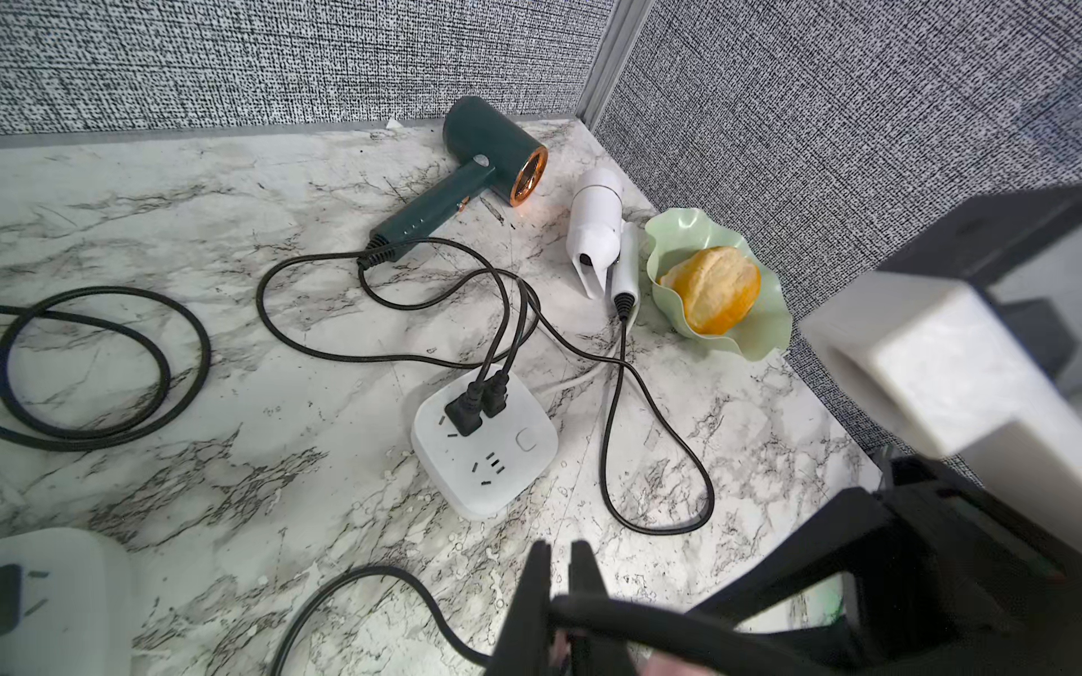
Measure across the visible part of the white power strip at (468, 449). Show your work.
Real size ≈ 9.9 cm
Opposite edges: (432, 478), (535, 399)
Size in the image = √((535 - 432)² + (478 - 399)²) = 130 px
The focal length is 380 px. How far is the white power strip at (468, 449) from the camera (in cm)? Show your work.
Distance from the camera = focal length · real size / size in the image = 380 · 9.9 / 130 = 28.9 cm
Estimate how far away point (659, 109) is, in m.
0.624
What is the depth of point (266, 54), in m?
0.374
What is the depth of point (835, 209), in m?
0.510
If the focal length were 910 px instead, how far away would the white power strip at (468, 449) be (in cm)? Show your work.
Distance from the camera = focal length · real size / size in the image = 910 · 9.9 / 130 = 69.3 cm
